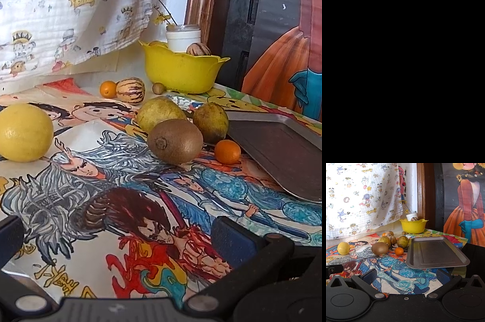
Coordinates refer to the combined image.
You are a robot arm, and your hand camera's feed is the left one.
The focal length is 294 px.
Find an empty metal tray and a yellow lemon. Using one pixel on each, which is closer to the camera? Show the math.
Empty metal tray: at (296, 161), depth ≈ 37.5 cm
Yellow lemon: at (21, 132), depth ≈ 25.4 cm
Compare the depths: 25.4 < 37.5
Answer: yellow lemon
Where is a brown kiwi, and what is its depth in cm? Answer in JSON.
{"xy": [174, 141], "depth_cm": 30.4}
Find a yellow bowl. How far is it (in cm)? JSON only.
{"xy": [180, 68], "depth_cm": 60.9}
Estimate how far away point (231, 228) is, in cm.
11.5
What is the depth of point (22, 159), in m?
0.263
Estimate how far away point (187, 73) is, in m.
0.615
